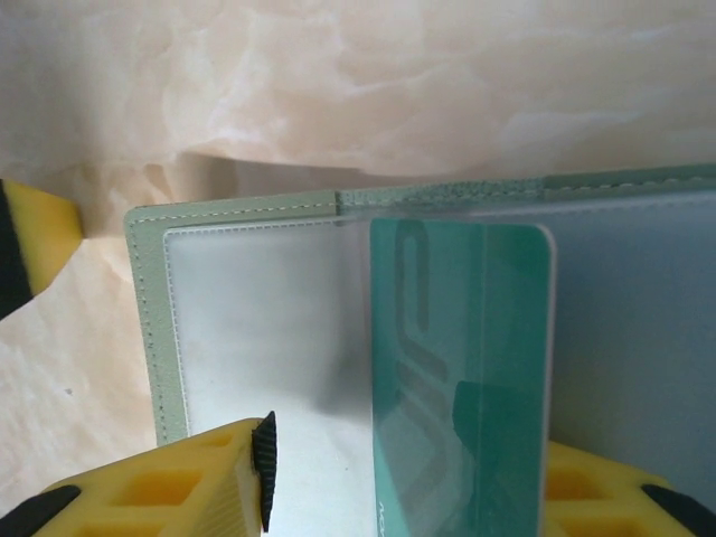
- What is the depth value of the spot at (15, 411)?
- It's roughly 23.1 centimeters from the lens.
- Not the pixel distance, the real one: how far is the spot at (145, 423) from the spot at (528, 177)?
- Approximately 16.2 centimeters.
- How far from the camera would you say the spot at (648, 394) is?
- Estimated at 7.8 centimeters.
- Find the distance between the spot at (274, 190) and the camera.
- I'd say 11.5 centimeters.
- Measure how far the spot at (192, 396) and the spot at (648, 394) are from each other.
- They're about 11.1 centimeters apart.
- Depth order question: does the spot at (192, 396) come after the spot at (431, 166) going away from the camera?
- Yes.
